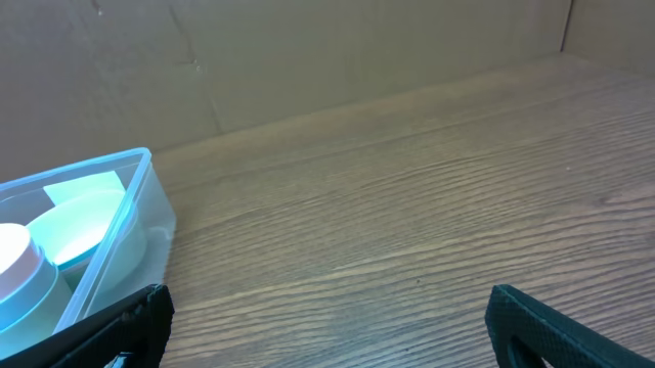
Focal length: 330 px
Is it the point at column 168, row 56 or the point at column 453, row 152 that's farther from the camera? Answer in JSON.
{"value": "point at column 168, row 56"}
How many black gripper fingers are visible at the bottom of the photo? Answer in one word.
Two
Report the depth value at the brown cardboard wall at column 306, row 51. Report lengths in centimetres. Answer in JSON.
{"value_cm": 56}
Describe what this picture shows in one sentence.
A clear plastic bin holding pastel-coloured items sits at the left of a mostly empty wood-grain surface, with plain walls behind and a gripper's dark fingers in the foreground.
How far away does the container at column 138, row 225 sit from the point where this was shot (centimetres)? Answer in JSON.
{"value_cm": 31}
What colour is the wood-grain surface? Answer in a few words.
Greyish brown
